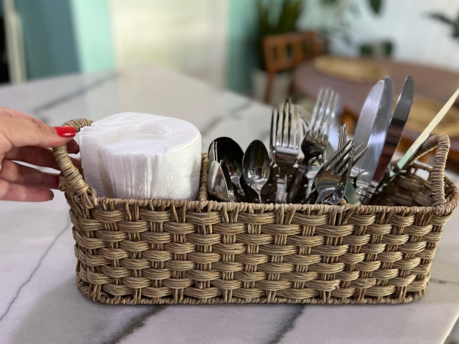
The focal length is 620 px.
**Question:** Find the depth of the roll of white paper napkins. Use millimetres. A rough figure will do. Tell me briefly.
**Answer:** About 527 millimetres from the camera.

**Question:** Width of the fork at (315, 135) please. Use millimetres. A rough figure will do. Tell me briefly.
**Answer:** Around 24 millimetres, I'd say.

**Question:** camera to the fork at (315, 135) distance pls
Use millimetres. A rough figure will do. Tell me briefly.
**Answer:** It's 651 millimetres away.

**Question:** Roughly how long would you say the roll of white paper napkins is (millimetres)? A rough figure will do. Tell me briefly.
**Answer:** I'd guess 106 millimetres.

